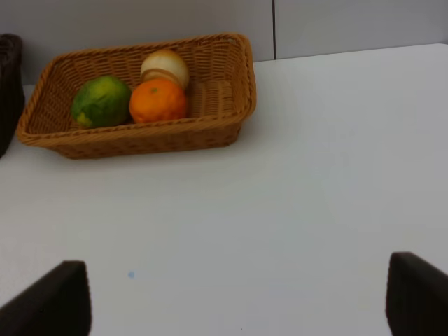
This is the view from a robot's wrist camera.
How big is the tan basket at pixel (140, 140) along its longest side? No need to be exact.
Approximately 12 inches.
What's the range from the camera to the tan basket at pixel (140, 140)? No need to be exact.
Close to 20 inches.
